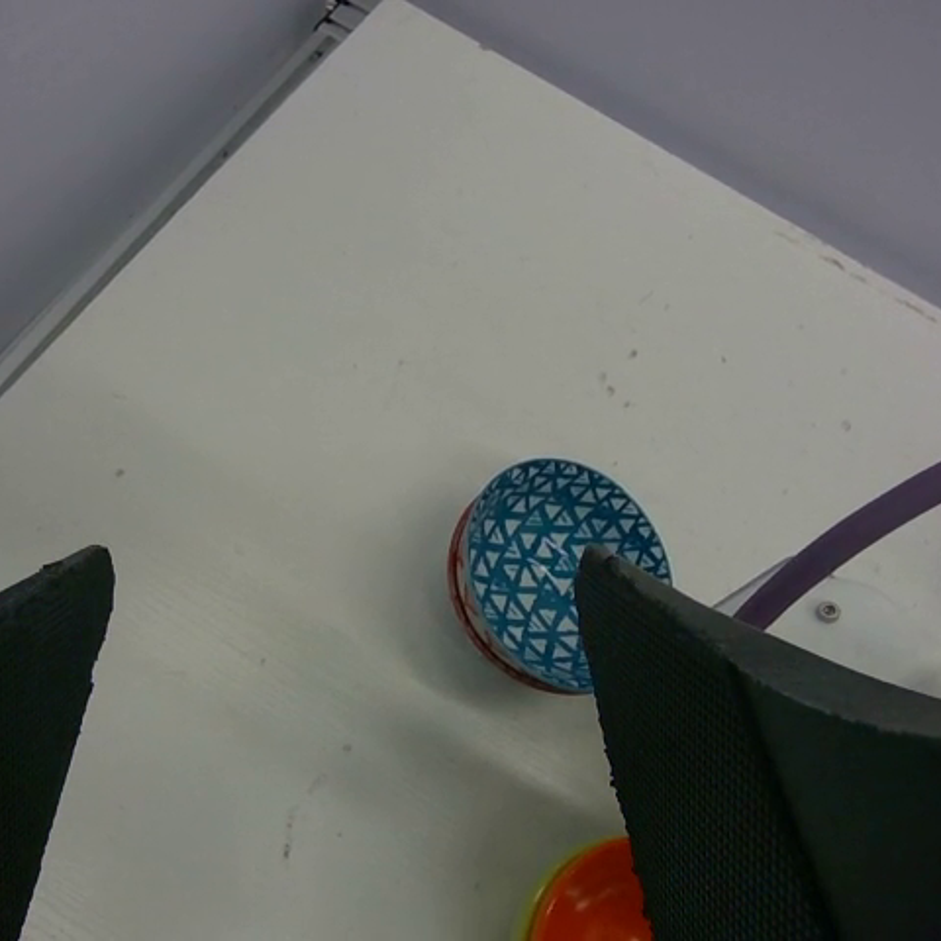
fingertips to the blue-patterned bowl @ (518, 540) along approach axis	17.4 centimetres.
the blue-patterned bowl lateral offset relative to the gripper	Right 8.7 centimetres.
